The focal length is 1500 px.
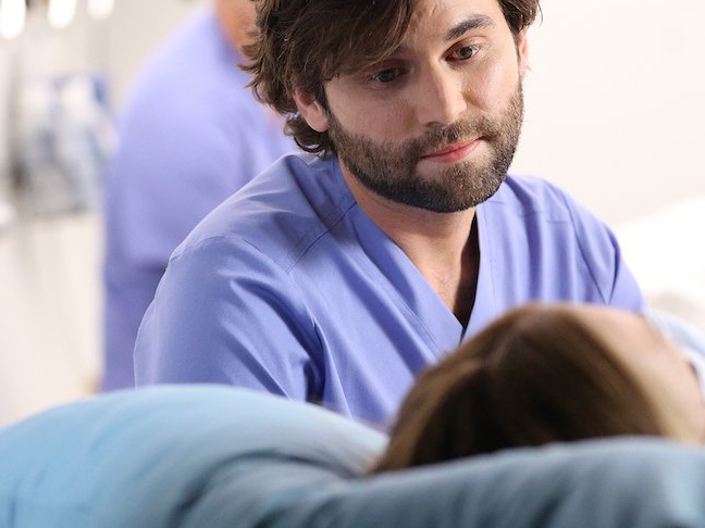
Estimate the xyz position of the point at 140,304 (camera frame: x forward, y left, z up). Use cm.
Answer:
(255, 35, -7)

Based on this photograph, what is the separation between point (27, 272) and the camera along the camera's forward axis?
383cm

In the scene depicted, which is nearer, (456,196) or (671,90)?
(456,196)

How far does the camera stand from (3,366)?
3535 millimetres

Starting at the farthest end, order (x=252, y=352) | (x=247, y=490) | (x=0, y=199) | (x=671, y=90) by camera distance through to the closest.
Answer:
(x=671, y=90) > (x=0, y=199) > (x=252, y=352) > (x=247, y=490)

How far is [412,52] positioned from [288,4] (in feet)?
0.47

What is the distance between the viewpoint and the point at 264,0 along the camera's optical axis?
4.80 ft

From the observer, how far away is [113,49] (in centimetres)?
528

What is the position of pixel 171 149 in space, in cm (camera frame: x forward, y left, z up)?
(248, 29, 19)

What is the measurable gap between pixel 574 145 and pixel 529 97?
9.3 inches

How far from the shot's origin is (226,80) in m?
2.52

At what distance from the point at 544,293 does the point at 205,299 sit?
1.28 ft

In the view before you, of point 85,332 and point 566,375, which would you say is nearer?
point 566,375

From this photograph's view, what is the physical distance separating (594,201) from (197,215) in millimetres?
2923

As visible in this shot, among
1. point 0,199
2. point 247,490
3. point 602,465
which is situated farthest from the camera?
point 0,199

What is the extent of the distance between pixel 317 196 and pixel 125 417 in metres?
0.52

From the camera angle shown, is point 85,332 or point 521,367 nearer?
point 521,367

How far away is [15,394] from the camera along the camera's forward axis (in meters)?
3.60

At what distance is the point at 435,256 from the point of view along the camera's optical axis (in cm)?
150

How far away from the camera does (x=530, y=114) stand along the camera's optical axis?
16.6 feet

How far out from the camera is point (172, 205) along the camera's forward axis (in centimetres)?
245

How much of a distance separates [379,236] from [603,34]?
3.79m

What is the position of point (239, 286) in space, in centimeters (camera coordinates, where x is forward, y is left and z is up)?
(133, 10, -2)
